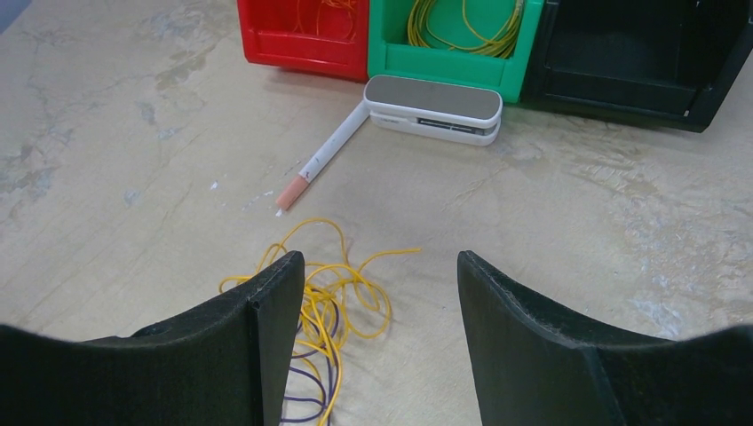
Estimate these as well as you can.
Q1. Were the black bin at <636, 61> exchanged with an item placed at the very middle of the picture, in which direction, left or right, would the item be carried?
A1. right

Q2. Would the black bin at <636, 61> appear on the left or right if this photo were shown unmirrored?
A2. right

